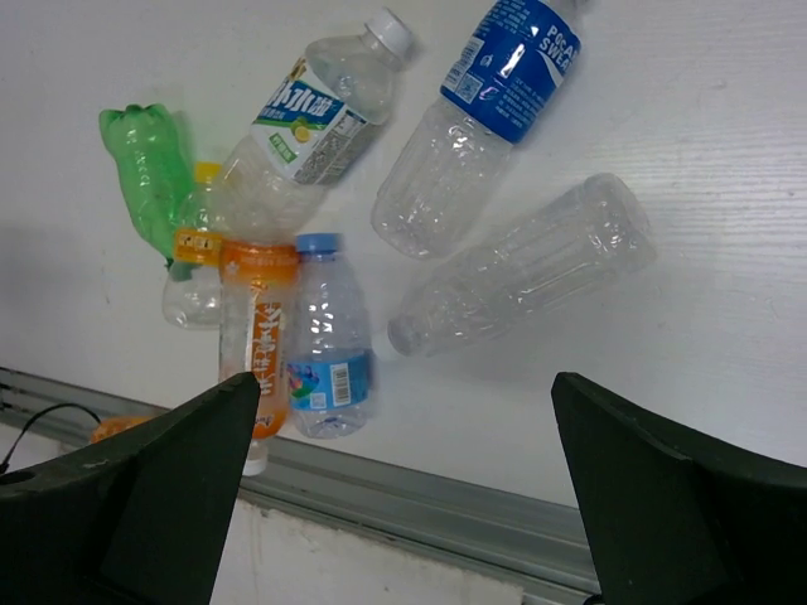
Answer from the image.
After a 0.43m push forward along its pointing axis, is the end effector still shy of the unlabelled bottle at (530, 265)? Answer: No
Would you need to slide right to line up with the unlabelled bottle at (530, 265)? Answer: Yes
